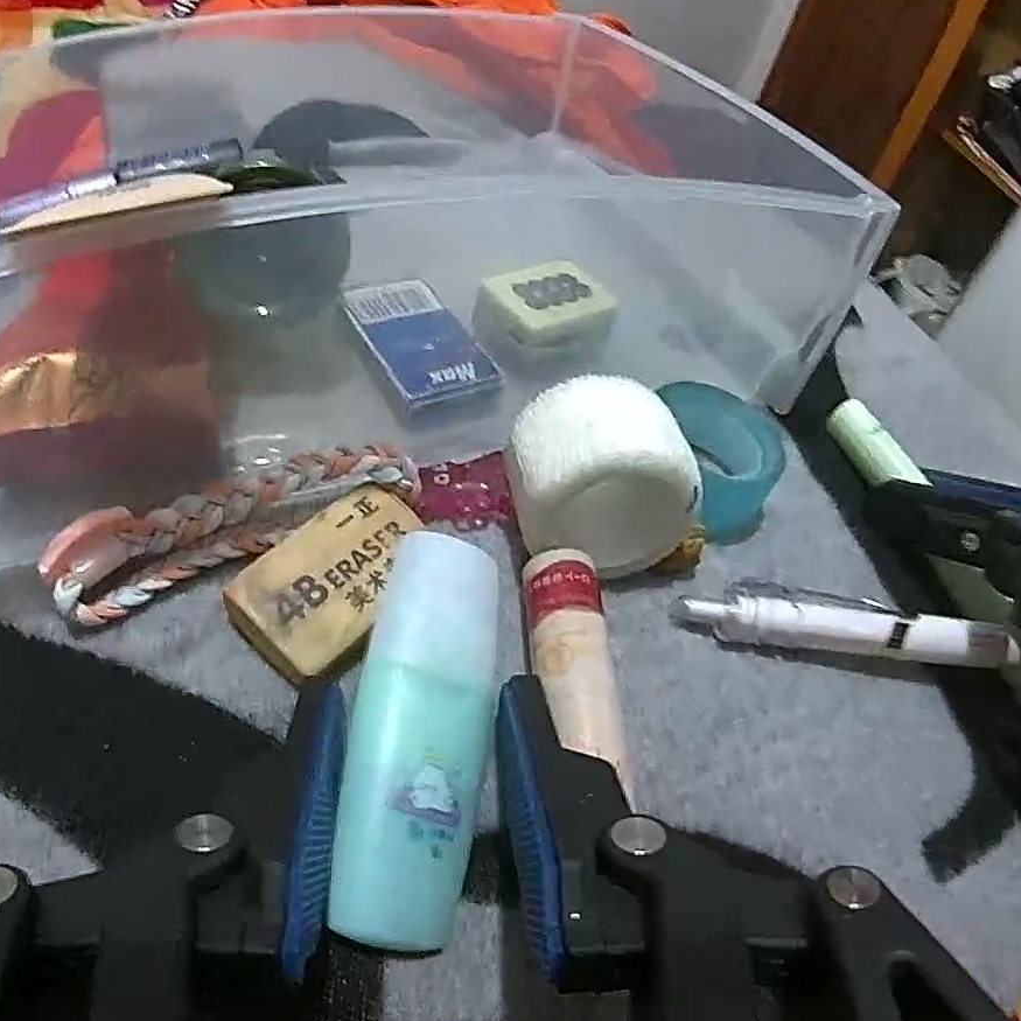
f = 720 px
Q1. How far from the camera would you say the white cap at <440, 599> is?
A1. 11.9 cm.

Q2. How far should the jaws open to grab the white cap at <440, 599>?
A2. 2.0 cm.

